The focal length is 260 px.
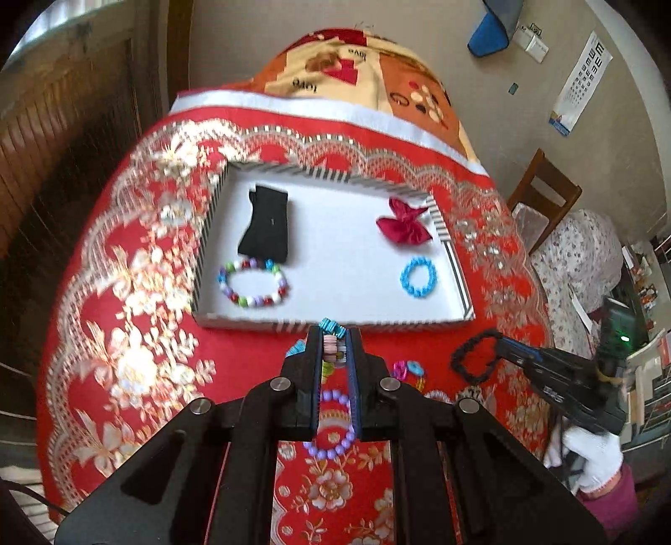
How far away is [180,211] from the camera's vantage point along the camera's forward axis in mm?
301

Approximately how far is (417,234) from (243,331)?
26.9 centimetres

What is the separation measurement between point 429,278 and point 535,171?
84.7 centimetres

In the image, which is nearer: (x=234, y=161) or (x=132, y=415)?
(x=132, y=415)

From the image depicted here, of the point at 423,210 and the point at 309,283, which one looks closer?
the point at 309,283

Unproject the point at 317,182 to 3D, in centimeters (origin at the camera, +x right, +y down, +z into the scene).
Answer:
(-2.2, -14.0, 37.3)

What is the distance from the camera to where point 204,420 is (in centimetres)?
6.1

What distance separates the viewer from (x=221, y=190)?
30.5 centimetres

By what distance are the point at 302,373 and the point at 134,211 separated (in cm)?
35.2

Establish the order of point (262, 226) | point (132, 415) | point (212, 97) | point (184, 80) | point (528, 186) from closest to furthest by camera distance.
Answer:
point (132, 415)
point (262, 226)
point (212, 97)
point (184, 80)
point (528, 186)

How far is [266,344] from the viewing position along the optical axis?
0.254 metres

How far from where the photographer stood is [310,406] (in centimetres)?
7.5

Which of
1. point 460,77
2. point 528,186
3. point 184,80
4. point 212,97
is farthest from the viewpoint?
point 528,186

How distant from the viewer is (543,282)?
3.358ft

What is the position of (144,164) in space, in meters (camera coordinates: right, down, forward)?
(-0.311, -0.183, 0.317)

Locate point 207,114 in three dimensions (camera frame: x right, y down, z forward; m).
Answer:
(-0.223, -0.287, 0.358)

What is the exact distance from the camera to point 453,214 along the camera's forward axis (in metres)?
0.462

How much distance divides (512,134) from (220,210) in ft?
3.454

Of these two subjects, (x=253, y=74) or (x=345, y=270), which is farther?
(x=253, y=74)

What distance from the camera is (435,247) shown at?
38.8cm

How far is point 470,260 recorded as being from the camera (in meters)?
0.410

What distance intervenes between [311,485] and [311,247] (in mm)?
277

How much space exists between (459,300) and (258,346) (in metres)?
0.271
